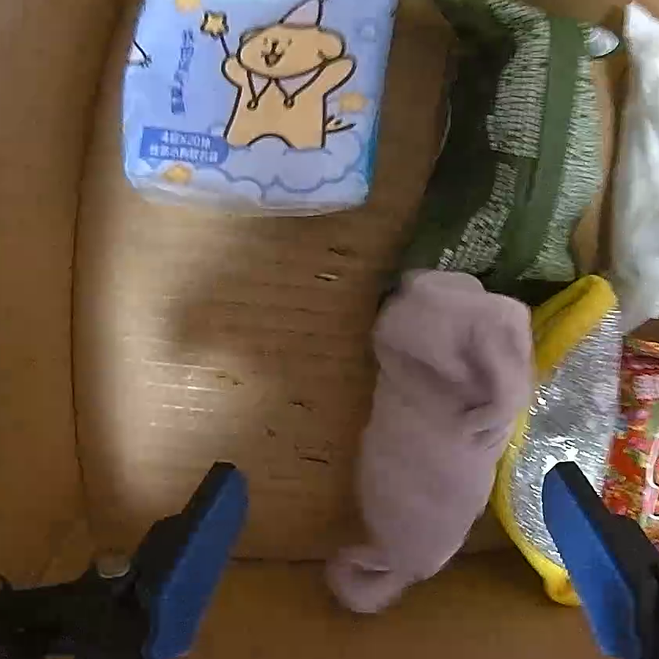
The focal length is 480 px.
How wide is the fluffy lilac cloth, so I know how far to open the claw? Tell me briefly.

The fluffy lilac cloth: about 4.6 cm.

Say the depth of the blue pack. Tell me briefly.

Maybe 11.1 cm.

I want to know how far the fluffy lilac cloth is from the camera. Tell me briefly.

13.7 cm from the camera.

